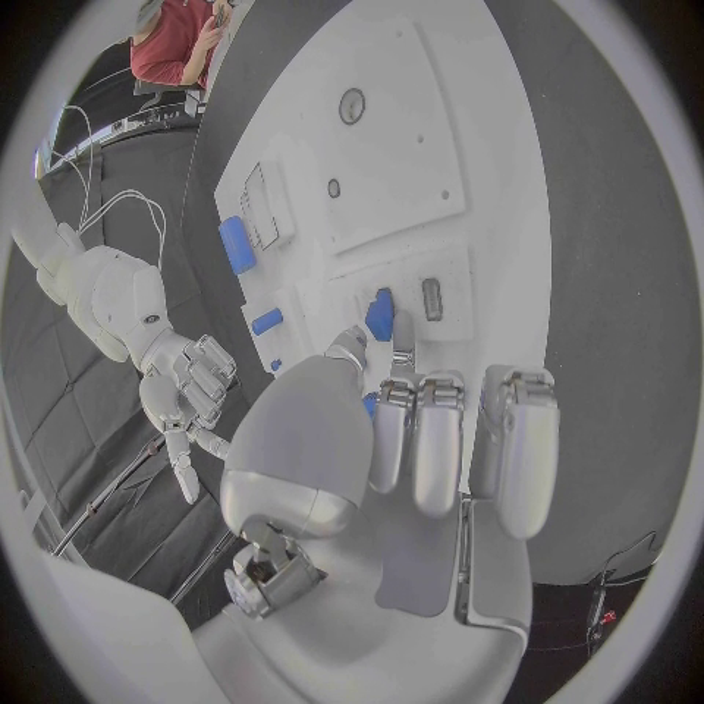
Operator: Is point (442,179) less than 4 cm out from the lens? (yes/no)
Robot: no
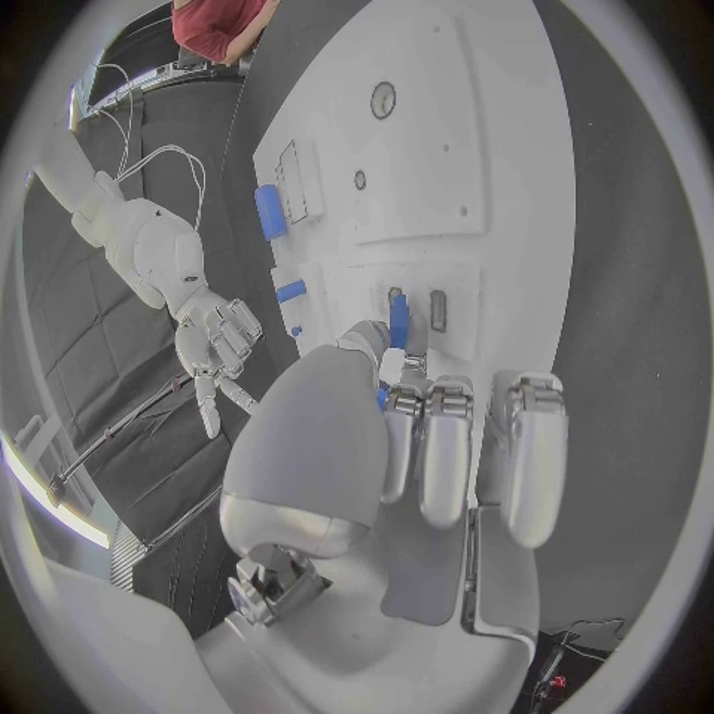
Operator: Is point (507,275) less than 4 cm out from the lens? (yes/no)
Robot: no
